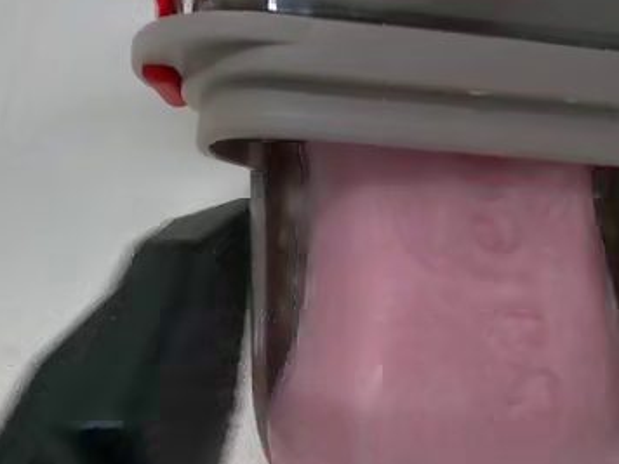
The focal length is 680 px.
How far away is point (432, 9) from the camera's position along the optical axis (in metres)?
0.070

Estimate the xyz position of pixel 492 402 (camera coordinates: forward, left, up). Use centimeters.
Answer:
(7.7, -2.1, -1.9)

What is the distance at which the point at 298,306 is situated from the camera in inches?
3.40

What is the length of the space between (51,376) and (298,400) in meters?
0.029

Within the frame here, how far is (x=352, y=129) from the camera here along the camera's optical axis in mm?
72

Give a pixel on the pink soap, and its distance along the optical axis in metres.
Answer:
(452, 360), 0.077 metres

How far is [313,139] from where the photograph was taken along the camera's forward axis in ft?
0.240

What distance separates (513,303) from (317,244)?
2.4 cm

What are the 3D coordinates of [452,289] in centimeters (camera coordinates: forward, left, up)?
(7.7, -1.6, -0.6)

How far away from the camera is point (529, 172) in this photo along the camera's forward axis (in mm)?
75

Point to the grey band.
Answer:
(433, 92)

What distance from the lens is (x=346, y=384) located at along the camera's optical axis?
8.0cm

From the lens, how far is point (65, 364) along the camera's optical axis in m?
0.068

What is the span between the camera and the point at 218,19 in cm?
7.2

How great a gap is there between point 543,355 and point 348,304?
2.3 centimetres

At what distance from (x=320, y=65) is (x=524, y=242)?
0.031 meters
